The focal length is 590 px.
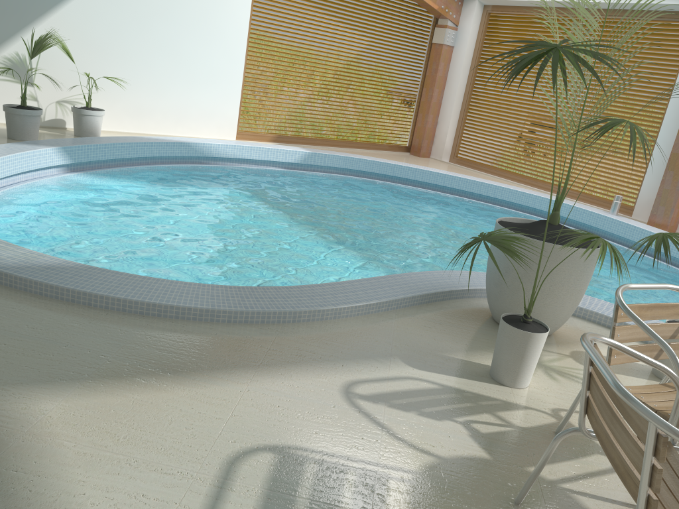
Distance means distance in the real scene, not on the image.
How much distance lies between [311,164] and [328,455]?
7636 mm

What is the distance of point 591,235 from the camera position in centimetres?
289

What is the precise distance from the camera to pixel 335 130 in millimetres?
16999

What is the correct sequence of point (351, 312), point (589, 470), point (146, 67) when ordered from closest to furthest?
point (589, 470) → point (351, 312) → point (146, 67)

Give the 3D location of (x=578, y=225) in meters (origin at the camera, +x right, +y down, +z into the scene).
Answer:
(3.59, -0.44, 8.82)

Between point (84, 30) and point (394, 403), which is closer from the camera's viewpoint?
point (394, 403)

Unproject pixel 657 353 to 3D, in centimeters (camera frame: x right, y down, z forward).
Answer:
(140, 44, 259)

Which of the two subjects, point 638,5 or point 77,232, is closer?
point 77,232

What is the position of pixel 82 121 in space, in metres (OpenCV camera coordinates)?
(-3.32, -1.72, 7.61)

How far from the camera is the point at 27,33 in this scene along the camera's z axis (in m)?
7.42

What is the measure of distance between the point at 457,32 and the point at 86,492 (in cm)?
1118

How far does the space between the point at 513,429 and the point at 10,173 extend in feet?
17.5

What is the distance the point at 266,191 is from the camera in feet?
25.1

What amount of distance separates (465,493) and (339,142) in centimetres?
950

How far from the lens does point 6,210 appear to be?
5.17 metres

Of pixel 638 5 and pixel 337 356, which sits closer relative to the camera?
pixel 337 356

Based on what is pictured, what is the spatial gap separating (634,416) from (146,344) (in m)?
2.11

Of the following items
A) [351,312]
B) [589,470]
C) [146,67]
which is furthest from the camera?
[146,67]

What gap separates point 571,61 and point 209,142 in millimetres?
6899

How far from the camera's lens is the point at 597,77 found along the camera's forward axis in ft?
7.64

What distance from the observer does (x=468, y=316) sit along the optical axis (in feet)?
12.8

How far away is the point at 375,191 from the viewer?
893cm

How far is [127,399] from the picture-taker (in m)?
2.37
